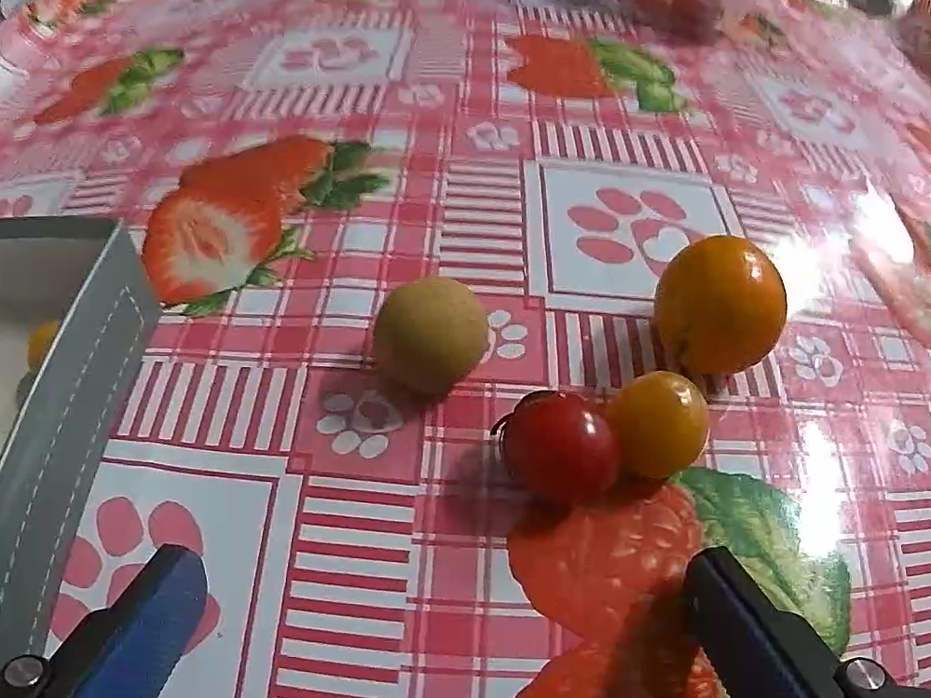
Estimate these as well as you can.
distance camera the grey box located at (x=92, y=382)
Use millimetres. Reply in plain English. Relative to the camera, the grey box located at (x=92, y=382) sits at a depth of 120 millimetres.
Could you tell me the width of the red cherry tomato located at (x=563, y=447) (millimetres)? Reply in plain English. The red cherry tomato located at (x=563, y=447) measures 24 millimetres across.
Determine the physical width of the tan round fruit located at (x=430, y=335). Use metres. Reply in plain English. The real width of the tan round fruit located at (x=430, y=335) is roughly 0.026 metres.
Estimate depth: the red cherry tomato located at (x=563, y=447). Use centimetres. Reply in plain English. The red cherry tomato located at (x=563, y=447) has a depth from the camera of 11.1 centimetres.
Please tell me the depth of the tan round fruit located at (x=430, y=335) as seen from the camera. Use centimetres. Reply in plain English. The camera is separated from the tan round fruit located at (x=430, y=335) by 12.5 centimetres.
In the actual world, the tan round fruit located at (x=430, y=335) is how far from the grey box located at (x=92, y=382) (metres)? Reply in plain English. The tan round fruit located at (x=430, y=335) and the grey box located at (x=92, y=382) sit about 0.082 metres from each other.
